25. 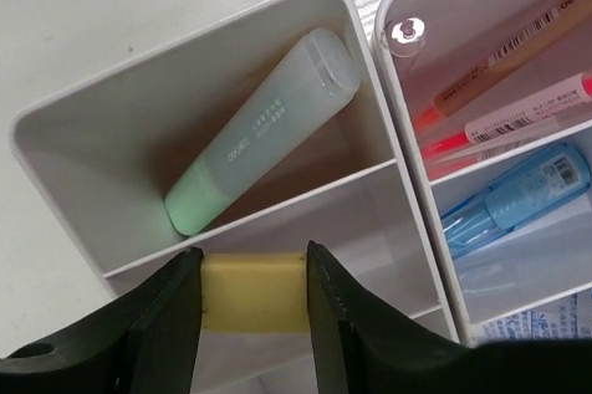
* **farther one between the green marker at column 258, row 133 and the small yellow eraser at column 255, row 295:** The green marker.
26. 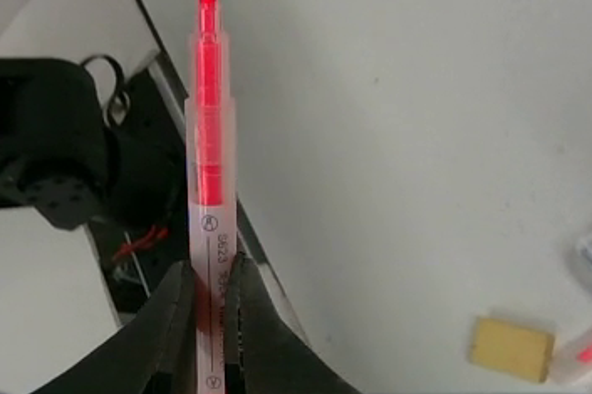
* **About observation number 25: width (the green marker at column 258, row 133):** 2.2 cm.
